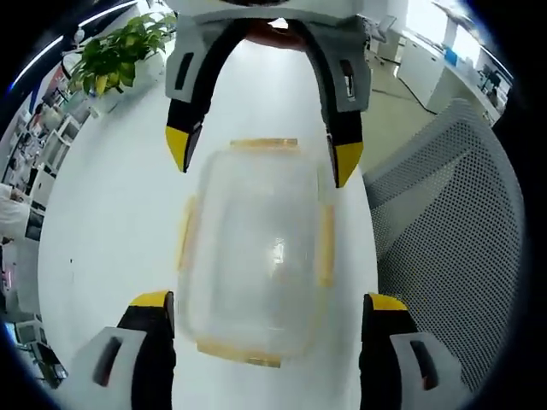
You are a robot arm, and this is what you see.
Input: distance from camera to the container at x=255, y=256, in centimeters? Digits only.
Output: 19.1
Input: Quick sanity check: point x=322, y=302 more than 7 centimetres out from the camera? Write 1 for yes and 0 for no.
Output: 1
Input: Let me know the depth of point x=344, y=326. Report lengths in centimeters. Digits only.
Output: 15.4
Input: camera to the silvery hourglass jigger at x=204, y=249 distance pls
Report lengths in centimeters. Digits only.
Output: not found
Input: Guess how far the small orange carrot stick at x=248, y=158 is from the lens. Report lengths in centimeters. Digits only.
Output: no small orange carrot stick in view
